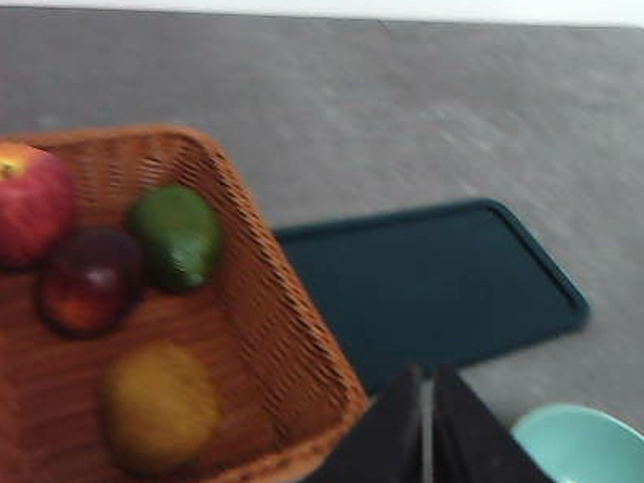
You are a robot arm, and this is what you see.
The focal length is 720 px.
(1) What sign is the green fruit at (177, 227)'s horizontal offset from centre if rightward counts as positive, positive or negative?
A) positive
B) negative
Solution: B
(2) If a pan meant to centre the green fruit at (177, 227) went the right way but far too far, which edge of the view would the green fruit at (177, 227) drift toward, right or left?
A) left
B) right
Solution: B
